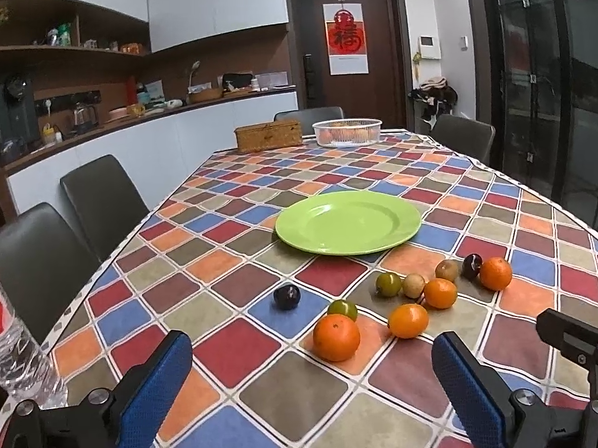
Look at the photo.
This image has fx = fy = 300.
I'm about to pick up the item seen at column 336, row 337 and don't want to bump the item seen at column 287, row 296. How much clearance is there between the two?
6 centimeters
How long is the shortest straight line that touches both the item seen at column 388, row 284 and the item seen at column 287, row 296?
8 centimeters
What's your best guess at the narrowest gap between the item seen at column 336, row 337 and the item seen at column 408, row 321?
3 centimeters
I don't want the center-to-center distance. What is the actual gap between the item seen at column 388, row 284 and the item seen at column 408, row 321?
4 centimeters
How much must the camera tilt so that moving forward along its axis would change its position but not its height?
25°
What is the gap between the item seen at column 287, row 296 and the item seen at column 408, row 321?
10 centimeters
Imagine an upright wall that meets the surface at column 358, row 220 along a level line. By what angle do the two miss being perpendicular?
2°
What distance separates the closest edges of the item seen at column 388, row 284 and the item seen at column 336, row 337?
7 centimeters
